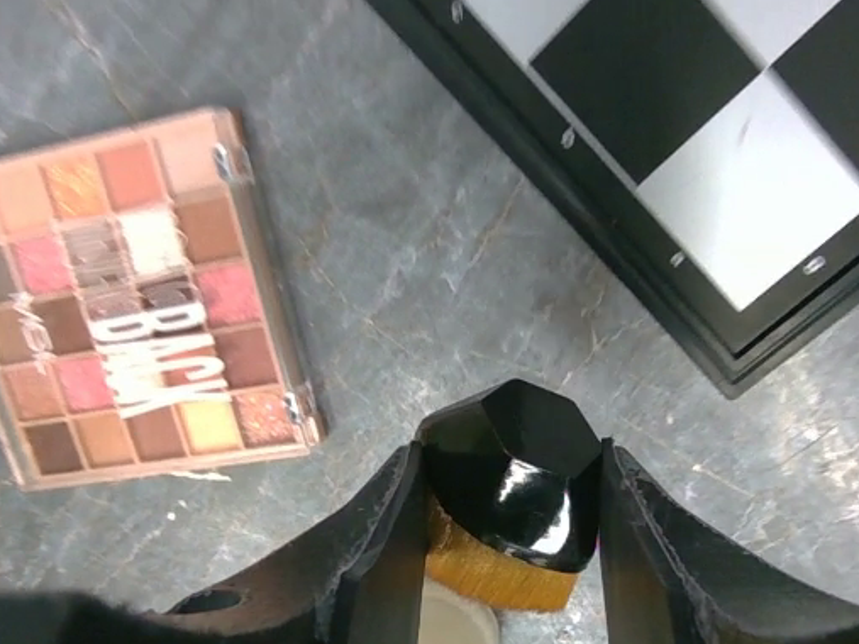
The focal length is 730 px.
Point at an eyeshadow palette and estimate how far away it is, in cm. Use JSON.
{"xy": [90, 241], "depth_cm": 21.5}
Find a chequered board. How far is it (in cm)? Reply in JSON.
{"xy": [758, 88], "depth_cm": 15.1}
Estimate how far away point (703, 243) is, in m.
0.161
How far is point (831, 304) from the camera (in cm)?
15.9
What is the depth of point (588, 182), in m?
0.161
